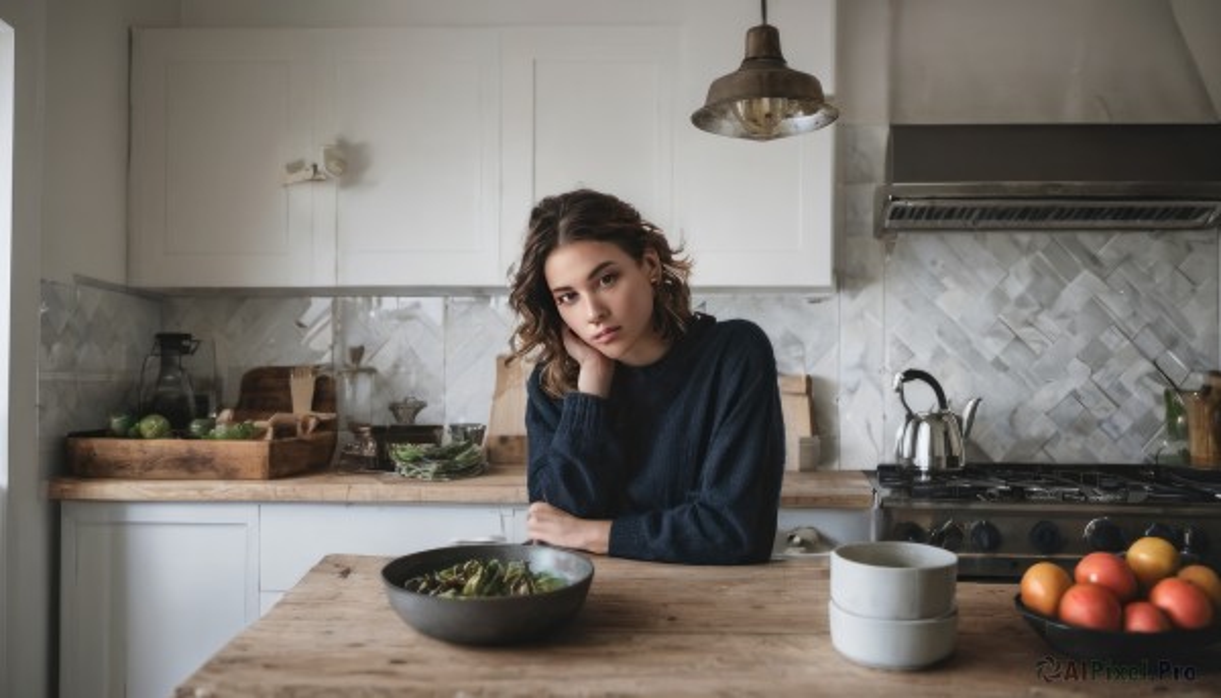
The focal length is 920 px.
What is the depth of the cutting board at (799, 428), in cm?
306.2
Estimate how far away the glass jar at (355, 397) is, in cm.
320.9
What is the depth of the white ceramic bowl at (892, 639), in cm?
98.0
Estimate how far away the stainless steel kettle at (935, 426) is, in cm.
275.8
